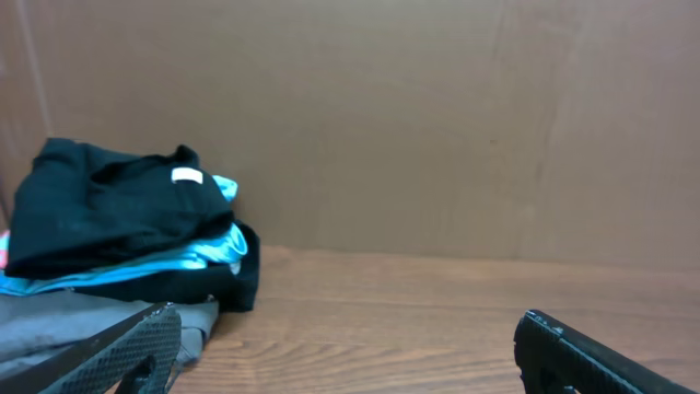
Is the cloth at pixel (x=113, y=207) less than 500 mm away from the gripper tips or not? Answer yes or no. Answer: yes
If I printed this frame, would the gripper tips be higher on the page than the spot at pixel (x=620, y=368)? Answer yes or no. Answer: yes
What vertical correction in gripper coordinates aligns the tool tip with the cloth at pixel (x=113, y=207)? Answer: down: 100 mm
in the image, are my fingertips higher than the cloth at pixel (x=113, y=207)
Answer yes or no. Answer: no
